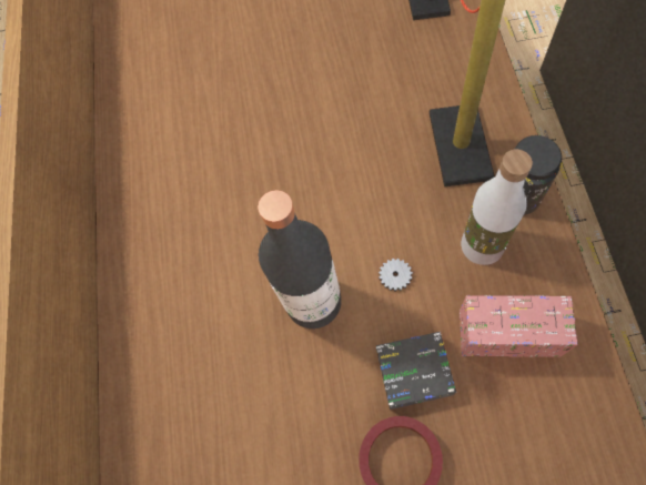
### Compute the depth difference, point x=543, y=114 minus the box @ x=415, y=370. (Unit: cm) Round it.
Roughly 90 centimeters

### is the camera less than 120 centimeters away from the bottle @ x=496, y=210
Return a boolean.
True

### Can you tell how far the gear @ x=392, y=280 is from the camera, in cm? Round it.
Roughly 79 centimeters

